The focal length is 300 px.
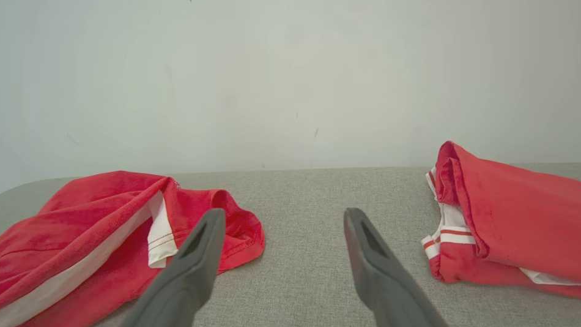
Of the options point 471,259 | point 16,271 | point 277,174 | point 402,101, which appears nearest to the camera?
point 471,259

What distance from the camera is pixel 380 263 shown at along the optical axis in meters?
0.079

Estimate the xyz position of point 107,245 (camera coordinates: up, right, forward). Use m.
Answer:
(-0.066, -0.150, 0.234)

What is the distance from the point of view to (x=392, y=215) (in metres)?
0.298

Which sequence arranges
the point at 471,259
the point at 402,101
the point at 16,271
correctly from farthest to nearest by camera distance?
the point at 402,101
the point at 16,271
the point at 471,259

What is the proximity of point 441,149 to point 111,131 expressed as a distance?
0.647m

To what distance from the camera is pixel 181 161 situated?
25.63 inches

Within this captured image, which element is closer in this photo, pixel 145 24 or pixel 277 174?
pixel 277 174

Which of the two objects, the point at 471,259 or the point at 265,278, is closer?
the point at 471,259

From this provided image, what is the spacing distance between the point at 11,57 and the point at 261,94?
541 millimetres

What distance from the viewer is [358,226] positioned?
9.7 centimetres

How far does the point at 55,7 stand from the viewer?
1.839ft

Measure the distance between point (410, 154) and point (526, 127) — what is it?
0.182 meters

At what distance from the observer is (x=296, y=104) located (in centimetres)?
54.3

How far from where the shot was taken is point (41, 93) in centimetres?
65.1

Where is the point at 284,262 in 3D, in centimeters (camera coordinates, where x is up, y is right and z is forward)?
(-8.8, -0.5, 25.6)

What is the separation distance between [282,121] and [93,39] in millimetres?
376

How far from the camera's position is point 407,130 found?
20.46 inches

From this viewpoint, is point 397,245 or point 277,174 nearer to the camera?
point 397,245

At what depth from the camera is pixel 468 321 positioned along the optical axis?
7.24 inches

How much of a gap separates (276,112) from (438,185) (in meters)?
0.337

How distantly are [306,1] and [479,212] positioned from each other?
39.0 centimetres

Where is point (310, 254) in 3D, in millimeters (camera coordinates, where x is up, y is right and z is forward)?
(-82, 19, 261)
